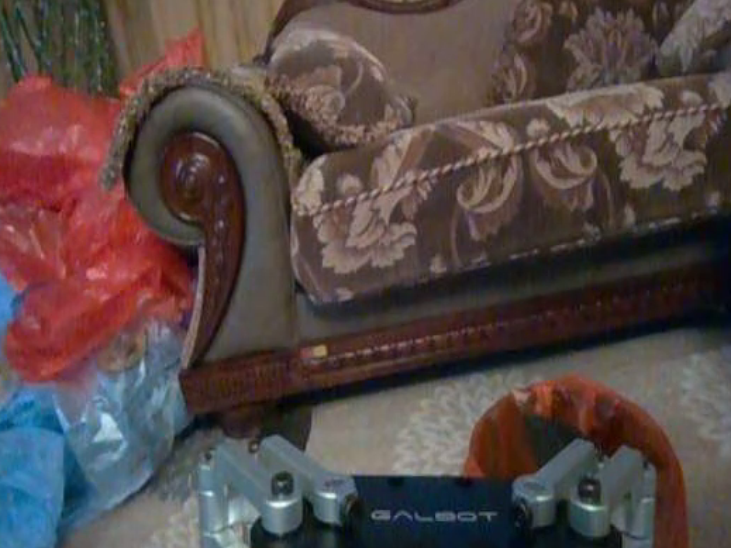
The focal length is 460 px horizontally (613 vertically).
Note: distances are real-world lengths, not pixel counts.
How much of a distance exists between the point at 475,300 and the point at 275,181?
479 mm

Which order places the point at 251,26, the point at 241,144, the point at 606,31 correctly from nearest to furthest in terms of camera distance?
the point at 241,144, the point at 606,31, the point at 251,26

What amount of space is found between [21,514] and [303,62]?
85.1 centimetres

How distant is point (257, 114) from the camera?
0.94m

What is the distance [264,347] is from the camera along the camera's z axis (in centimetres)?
103.1

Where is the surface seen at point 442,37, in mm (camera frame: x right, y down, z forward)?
(290, -661, 1686)

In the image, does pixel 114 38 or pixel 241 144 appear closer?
pixel 241 144

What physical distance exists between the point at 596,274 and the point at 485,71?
848 mm

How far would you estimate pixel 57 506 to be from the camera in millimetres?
903

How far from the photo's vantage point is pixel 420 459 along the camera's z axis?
0.94 m

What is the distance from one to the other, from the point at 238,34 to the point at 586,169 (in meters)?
1.84

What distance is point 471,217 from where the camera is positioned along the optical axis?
89.4 cm

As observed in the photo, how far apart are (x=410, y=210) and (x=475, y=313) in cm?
26.7

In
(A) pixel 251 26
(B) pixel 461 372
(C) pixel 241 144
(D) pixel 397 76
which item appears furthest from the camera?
(A) pixel 251 26

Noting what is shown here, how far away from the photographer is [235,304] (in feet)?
3.29

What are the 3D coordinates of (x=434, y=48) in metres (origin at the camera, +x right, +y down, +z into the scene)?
(0.257, -0.625, 1.679)

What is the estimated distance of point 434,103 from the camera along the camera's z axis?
1637mm

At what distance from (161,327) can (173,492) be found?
273mm

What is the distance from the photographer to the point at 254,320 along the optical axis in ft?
3.31

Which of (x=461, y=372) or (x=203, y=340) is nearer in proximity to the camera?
(x=203, y=340)

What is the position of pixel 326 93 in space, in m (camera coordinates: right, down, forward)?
(-0.082, -0.287, 0.979)

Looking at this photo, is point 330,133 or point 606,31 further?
point 606,31

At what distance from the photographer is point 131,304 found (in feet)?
3.43
